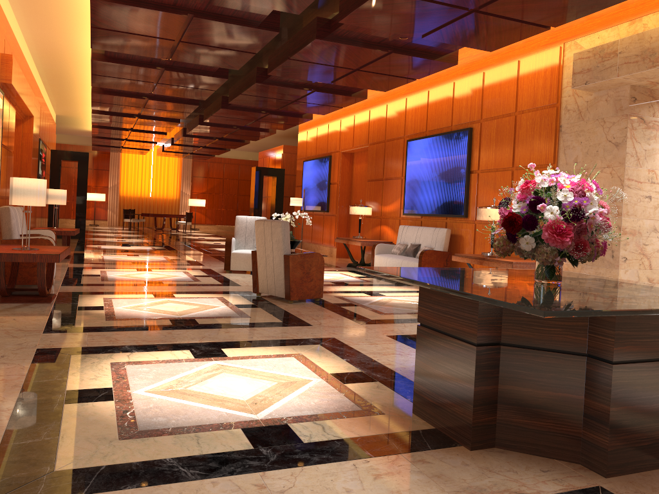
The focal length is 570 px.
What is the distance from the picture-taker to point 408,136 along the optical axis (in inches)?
437

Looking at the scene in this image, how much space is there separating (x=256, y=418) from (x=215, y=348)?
4.94 feet

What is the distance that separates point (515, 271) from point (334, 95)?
24.4 feet

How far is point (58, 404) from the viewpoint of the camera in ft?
9.71

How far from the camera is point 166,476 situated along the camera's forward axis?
2223 mm

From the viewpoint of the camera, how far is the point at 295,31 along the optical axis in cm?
973

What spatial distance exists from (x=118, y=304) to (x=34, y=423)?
341 cm

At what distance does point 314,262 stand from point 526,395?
433 cm

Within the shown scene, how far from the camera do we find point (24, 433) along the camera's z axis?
2570 millimetres

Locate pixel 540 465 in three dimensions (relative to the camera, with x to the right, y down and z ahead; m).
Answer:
(0.93, 1.06, 2.51)

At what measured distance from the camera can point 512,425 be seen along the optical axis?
8.70 feet

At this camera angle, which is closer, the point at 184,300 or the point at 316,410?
the point at 316,410

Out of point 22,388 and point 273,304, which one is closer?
point 22,388

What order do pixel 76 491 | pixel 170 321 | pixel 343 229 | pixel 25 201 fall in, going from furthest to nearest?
pixel 343 229
pixel 25 201
pixel 170 321
pixel 76 491

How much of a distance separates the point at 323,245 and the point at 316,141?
2919 mm

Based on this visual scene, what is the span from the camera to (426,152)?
10.3m

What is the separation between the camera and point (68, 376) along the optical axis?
3436 mm

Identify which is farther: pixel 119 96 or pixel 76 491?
pixel 119 96

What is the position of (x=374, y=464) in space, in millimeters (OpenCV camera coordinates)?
(191, 1026, 2431)

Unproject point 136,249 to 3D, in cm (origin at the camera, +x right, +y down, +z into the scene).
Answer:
(-463, 60, 1370)

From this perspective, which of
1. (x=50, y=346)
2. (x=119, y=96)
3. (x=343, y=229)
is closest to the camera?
(x=50, y=346)

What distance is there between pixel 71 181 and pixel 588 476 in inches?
1097

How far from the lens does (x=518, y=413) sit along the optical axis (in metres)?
2.64
